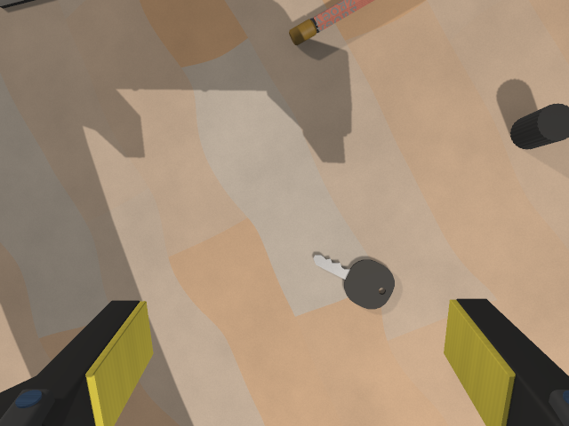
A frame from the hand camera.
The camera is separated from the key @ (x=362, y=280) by 0.228 metres.
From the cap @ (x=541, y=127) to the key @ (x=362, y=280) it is 0.121 metres.
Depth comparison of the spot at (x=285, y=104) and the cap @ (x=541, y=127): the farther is the spot at (x=285, y=104).
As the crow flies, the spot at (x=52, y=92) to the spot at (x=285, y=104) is 0.149 metres.
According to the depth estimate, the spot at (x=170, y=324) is 0.243 metres from the camera.
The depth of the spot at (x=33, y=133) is 0.250 metres.
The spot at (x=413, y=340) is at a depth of 0.228 metres.
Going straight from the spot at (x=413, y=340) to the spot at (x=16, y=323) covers 0.250 metres.
